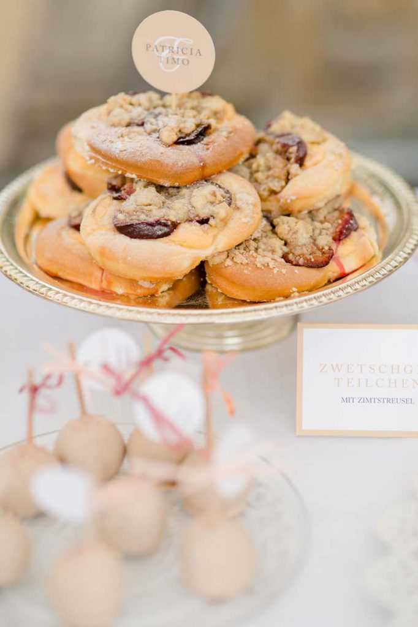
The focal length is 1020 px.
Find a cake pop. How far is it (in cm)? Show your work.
Position in the image: (214, 460)
Edges: (213, 510), (216, 356)
Span in pixels = √((216 - 213)² + (510 - 356)²) = 154 px
Real span ≈ 7.8 cm
Distance = focal length · real span / span in pixels = 1020 · 7.8 / 154 = 51.7 cm
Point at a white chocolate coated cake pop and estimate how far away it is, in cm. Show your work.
Position in the image: (91, 441)
Edges: (70, 345), (105, 479)
Span in pixels = √((105 - 70)² + (479 - 345)²) = 138 px
Real span ≈ 7.5 cm
Distance = focal length · real span / span in pixels = 1020 · 7.5 / 138 = 55.4 cm
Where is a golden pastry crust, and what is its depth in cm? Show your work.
Position in the image: (159, 134)
Edges: (73, 134), (254, 138)
Span in pixels = √((254 - 73)² + (138 - 134)²) = 181 px
Real span ≈ 12.0 cm
Distance = focal length · real span / span in pixels = 1020 · 12.0 / 181 = 67.6 cm
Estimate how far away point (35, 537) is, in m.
0.526
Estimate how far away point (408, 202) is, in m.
0.773
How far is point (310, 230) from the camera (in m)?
0.682
